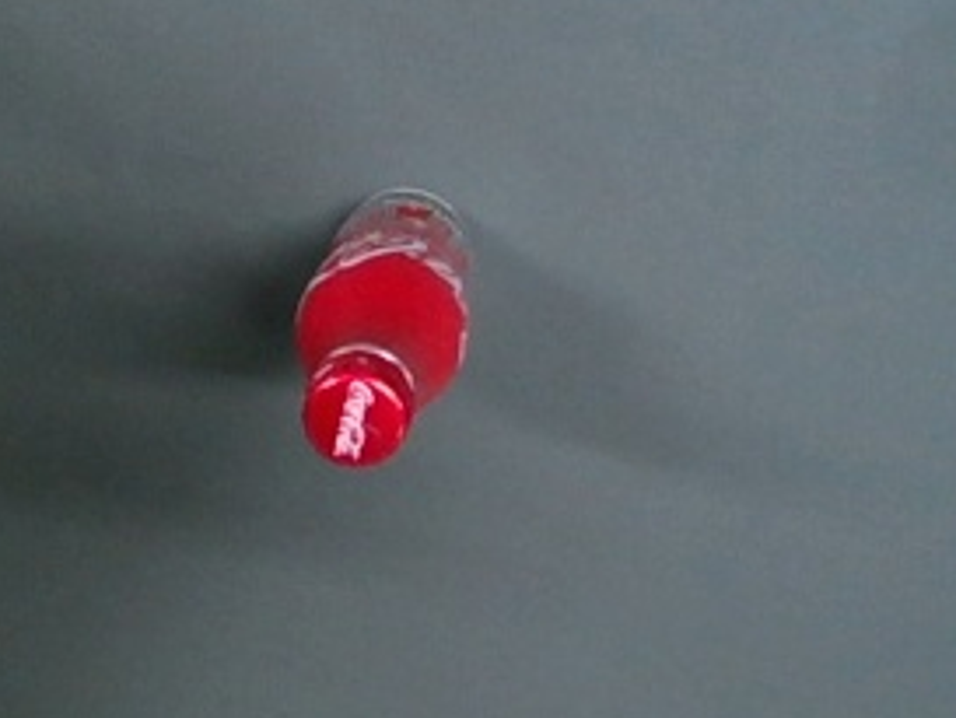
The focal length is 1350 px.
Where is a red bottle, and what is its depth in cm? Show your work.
Position in the image: (383, 309)
Opposite edges: (295, 327), (467, 327)
Size in the image = 467 - 295 = 172 px
Real size ~ 5.3 cm
Depth = focal length * real size / size in the image = 1350 * 5.3 / 172 = 41.6 cm
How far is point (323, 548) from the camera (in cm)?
55.7
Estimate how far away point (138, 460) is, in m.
0.553
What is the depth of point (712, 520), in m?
0.541
